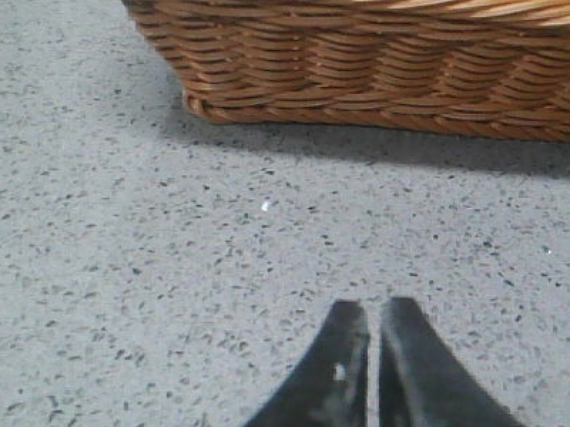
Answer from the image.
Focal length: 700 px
Seen from the camera, the brown wicker basket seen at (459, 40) lies at a depth of 8 in.
In my own camera frame, to point at the brown wicker basket I have to go up.
The left/right displacement of the brown wicker basket relative to the tool tip is 1 in to the right.
